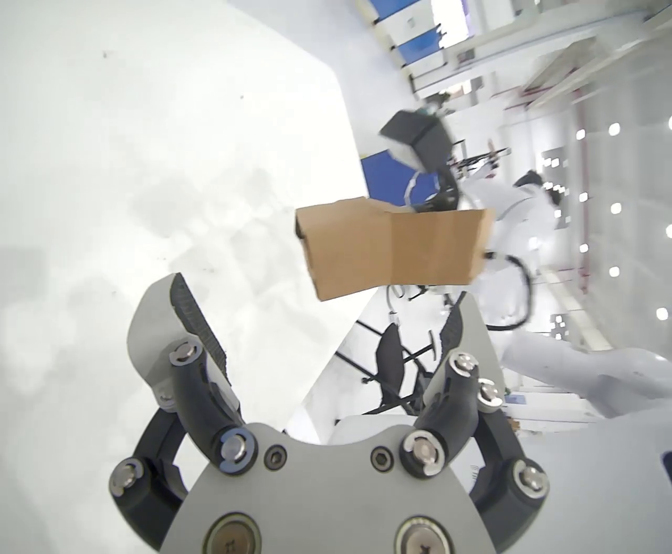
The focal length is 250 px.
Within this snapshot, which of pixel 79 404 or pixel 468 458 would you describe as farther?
pixel 468 458

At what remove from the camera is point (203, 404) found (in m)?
0.064

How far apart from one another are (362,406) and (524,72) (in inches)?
293.45

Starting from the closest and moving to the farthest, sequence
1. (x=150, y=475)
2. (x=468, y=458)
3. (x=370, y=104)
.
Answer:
(x=150, y=475)
(x=468, y=458)
(x=370, y=104)

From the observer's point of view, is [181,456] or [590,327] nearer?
[181,456]

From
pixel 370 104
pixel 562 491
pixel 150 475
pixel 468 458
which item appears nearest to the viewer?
pixel 150 475

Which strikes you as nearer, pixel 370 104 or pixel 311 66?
pixel 311 66

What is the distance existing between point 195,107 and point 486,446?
38.8cm

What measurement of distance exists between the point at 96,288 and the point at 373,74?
4.610m

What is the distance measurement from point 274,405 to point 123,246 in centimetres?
26.1

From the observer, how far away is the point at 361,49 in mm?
3258

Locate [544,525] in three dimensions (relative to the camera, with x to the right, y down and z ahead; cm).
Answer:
(24.7, 27.6, 24.8)

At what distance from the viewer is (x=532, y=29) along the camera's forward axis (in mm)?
3764

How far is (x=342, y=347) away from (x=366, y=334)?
19.35 inches

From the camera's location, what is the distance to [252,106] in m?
0.367

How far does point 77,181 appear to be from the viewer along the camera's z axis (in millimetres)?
184

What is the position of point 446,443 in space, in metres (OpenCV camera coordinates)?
(0.031, 0.041, 0.063)

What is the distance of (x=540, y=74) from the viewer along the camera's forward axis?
4.911 meters

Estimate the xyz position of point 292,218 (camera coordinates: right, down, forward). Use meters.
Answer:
(-0.059, -0.110, 0.424)

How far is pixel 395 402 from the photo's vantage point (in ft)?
4.706

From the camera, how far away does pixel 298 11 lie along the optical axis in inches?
76.15

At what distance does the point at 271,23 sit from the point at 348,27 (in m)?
2.007

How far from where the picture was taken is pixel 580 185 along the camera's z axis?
5067mm
